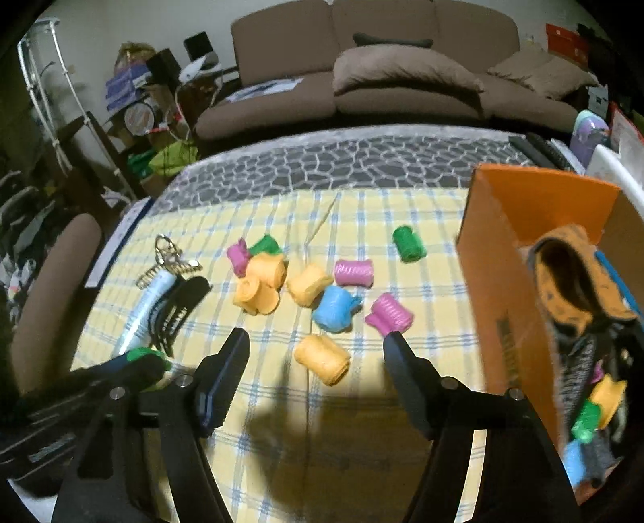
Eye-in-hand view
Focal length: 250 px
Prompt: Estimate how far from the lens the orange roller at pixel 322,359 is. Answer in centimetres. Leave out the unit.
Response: 15.9

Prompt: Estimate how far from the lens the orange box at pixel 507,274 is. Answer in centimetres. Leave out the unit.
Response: 11.5

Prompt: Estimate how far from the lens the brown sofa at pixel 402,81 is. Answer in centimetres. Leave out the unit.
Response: 61.4

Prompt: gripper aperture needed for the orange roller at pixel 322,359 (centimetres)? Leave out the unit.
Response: 2.6

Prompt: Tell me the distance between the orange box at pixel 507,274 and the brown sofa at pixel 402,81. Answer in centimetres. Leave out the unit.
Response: 81.7

